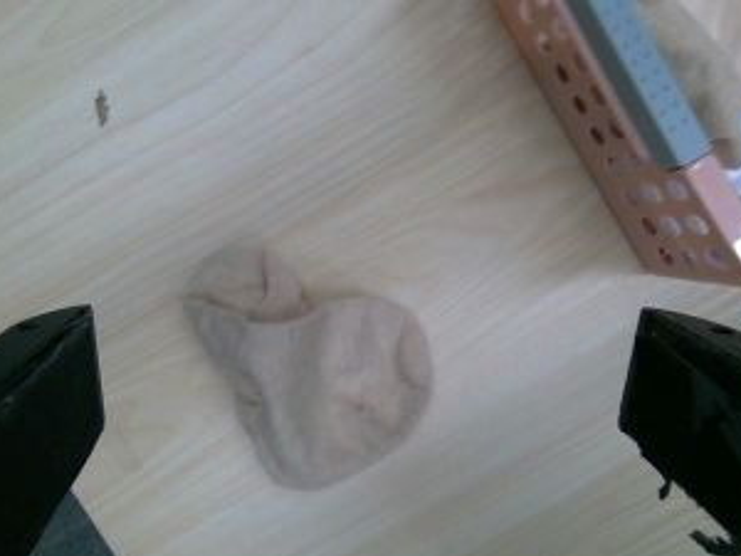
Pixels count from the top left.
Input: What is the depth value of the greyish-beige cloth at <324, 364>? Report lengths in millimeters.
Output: The camera is 256 millimeters from the greyish-beige cloth at <324, 364>.
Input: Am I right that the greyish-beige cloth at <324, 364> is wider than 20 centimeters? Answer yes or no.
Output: No.
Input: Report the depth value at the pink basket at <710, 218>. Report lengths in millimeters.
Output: About 171 millimeters from the camera.
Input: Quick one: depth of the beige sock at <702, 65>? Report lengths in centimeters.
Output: Looks like 19.5 centimeters.
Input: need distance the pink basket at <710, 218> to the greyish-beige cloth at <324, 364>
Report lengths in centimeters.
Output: roughly 15.9 centimeters
